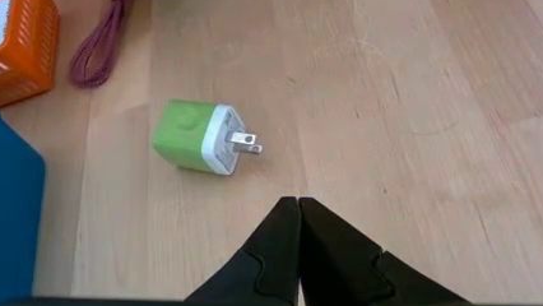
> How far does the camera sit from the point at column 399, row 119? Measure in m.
It's about 0.225 metres away.
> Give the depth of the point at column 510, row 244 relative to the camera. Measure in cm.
About 18.5 centimetres.
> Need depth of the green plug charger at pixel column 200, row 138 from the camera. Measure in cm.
Looks like 21.1 centimetres.
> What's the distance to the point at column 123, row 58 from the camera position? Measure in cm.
It's 30.0 centimetres away.
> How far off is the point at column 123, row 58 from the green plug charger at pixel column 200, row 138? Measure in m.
My estimate is 0.132 metres.
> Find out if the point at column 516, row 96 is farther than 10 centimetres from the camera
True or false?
true
